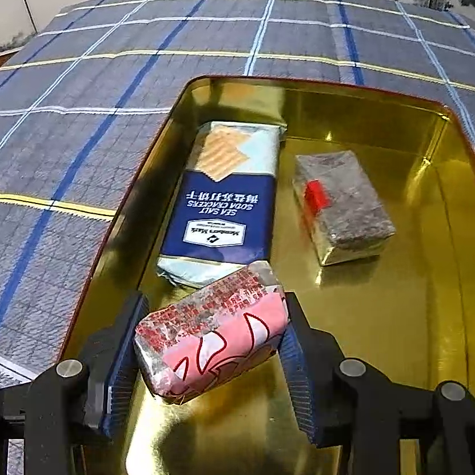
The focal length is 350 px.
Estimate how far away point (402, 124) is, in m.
0.202
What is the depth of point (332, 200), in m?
0.171
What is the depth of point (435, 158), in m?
0.202
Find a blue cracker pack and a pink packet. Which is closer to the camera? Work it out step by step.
Blue cracker pack: pixel (219, 228), depth ≈ 17.8 cm
Pink packet: pixel (193, 345), depth ≈ 9.0 cm
Comparison: 9.0 < 17.8
Answer: pink packet
